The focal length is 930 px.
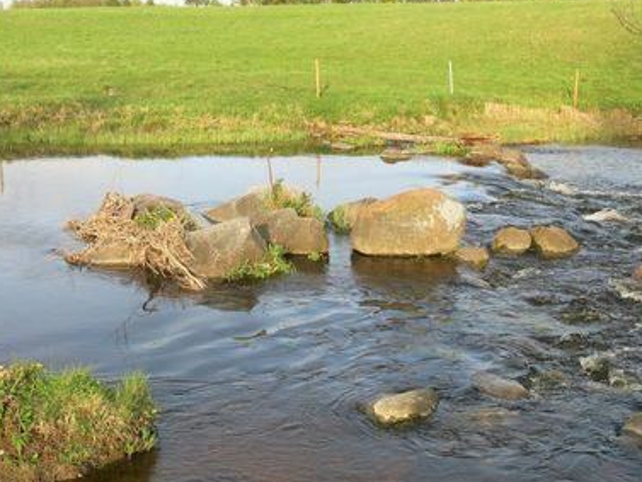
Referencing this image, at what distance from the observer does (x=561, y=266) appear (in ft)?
59.1

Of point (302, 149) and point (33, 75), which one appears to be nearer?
point (302, 149)

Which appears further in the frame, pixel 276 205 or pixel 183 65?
pixel 183 65

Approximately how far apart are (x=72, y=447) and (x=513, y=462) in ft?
15.6

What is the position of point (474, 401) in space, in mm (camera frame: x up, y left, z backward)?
(-2022, -1936, -11579)

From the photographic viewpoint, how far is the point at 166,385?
41.5 feet

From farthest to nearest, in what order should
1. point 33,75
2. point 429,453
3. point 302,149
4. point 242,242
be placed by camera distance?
point 33,75, point 302,149, point 242,242, point 429,453

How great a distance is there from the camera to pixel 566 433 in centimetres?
1041

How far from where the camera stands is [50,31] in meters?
71.4

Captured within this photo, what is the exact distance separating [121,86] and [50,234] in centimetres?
2477

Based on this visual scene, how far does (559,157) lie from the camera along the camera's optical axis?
32379mm

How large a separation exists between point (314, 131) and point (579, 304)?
22.7 meters

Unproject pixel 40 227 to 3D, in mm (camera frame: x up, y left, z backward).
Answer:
(306, 6683, -22892)

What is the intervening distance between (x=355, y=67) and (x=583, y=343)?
1583 inches

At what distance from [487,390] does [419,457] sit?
207cm

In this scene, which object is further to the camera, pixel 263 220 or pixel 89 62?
pixel 89 62

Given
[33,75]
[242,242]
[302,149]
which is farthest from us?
[33,75]

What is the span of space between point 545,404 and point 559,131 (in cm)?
2763

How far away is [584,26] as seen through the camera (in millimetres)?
63235

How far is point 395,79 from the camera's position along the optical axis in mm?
47186

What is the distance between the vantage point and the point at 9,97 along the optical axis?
4056 cm

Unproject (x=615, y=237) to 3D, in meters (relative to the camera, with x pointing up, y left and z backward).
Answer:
(0.09, -6.53, -20.25)

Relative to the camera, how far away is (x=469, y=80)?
4624 cm
